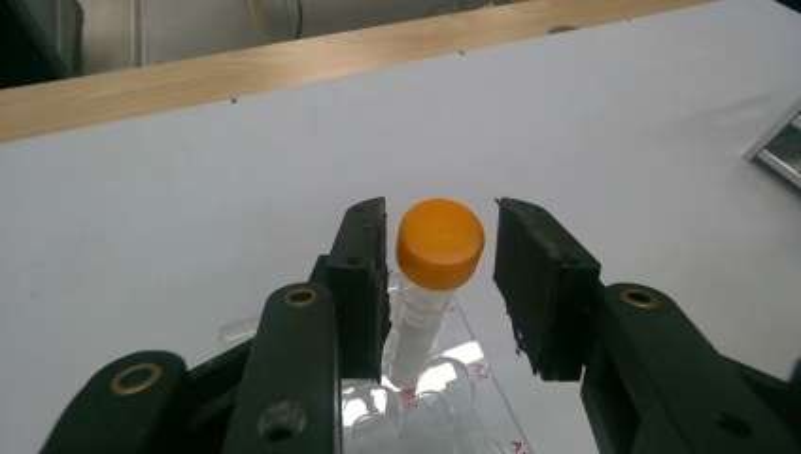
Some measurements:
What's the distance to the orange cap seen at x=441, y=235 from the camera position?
Roughly 3.4 inches
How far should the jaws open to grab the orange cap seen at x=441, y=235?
Roughly 0.7 inches
